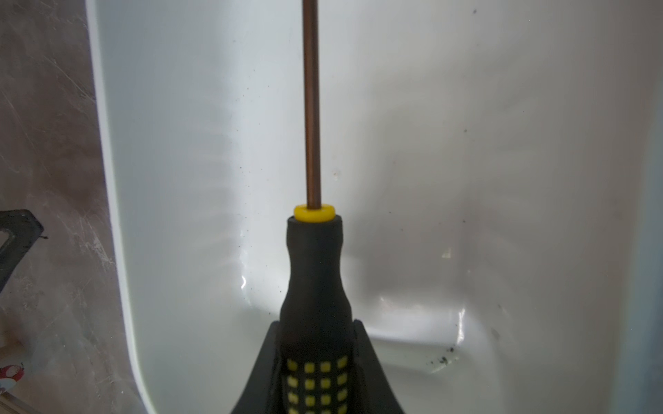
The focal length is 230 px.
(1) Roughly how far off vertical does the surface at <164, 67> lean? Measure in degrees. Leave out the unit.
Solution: 9
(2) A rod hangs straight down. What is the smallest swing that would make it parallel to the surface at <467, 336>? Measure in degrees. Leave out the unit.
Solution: 73
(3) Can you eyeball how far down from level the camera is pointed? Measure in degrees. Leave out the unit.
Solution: 69
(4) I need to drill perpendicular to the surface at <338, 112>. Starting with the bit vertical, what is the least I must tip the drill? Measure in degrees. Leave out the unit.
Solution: 5
